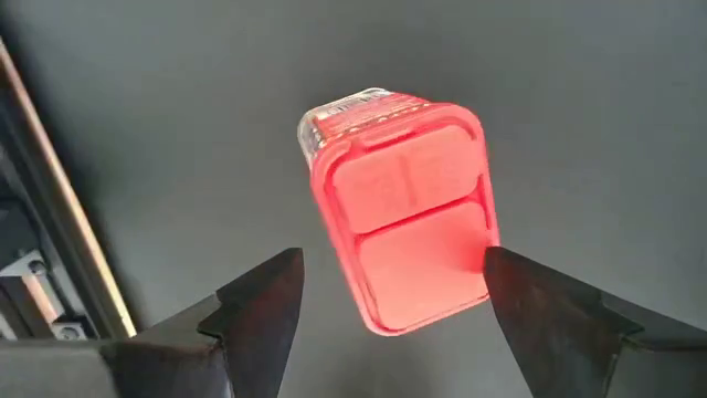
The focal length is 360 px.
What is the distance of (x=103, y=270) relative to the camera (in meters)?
0.215

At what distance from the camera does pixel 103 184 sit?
19.6 centimetres

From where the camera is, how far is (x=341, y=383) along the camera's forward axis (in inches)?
10.04

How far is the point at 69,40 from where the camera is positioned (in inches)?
6.48

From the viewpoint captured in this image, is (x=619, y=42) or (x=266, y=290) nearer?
(x=266, y=290)

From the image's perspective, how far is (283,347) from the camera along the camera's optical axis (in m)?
0.089

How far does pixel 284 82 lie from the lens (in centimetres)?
16.8

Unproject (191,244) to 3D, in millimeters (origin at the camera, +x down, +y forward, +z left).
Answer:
(25, 210, 97)

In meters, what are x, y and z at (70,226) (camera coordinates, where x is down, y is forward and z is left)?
(0.013, 0.197, 0.159)

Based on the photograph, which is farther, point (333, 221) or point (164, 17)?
point (164, 17)

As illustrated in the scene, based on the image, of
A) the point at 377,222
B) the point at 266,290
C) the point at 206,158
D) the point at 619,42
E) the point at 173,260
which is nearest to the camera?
the point at 266,290

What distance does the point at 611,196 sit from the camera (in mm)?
184

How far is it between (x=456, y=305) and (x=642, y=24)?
0.145 metres

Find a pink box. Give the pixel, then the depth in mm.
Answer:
[403, 226], 99 mm

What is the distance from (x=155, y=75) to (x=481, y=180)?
0.520 ft

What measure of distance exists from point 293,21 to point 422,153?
103 mm

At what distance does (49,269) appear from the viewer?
7.69 inches

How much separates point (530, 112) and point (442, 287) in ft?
0.351
